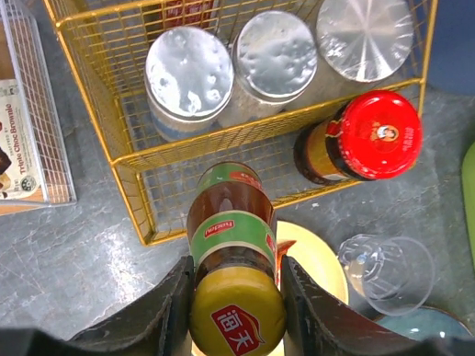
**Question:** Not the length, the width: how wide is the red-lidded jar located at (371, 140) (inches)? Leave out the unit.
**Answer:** 2.3

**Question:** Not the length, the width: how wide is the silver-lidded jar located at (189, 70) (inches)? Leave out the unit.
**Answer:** 2.2

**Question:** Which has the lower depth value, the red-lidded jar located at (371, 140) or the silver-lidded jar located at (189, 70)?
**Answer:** silver-lidded jar

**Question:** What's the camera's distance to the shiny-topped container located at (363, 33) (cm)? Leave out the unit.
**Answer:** 23.9

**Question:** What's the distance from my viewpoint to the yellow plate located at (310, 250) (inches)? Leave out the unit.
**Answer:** 17.2

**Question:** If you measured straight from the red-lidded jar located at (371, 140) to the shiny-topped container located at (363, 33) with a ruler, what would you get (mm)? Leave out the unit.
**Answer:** 72

